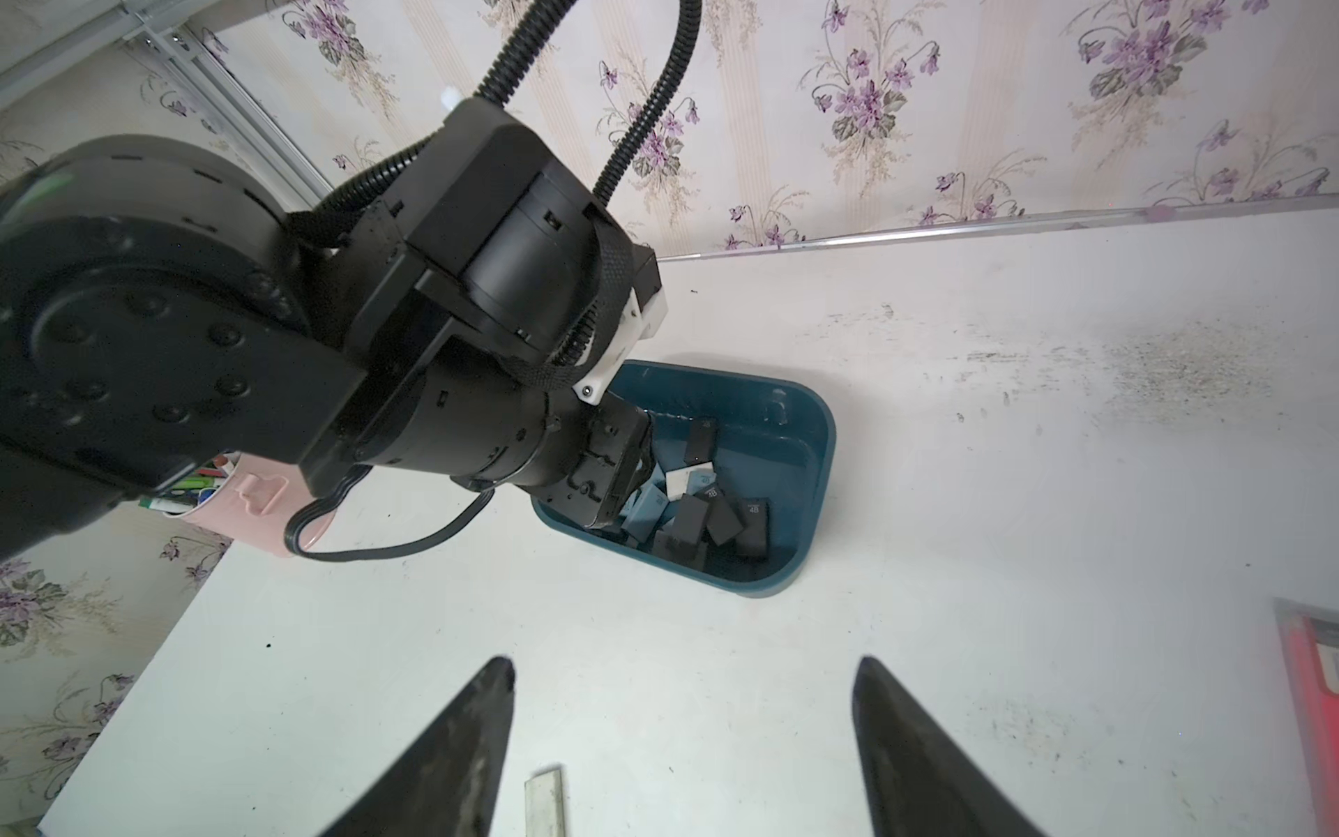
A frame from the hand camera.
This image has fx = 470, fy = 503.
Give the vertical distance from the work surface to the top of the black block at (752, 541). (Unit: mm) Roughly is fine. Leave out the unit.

16

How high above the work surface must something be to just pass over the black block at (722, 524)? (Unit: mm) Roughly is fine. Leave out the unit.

33

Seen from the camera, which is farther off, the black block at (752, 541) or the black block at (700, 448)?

black block at (700, 448)

